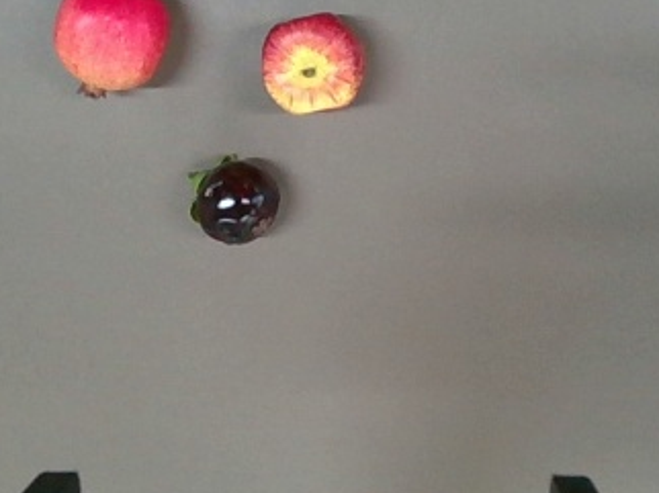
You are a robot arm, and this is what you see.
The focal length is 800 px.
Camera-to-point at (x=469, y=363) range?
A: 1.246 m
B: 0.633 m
B: 0.633 m
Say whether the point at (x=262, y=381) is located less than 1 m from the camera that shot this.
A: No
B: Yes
B: Yes
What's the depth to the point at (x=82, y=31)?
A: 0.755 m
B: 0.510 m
B: 0.510 m
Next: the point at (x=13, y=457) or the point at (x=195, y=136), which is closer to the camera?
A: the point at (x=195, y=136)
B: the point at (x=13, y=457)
A: the point at (x=195, y=136)
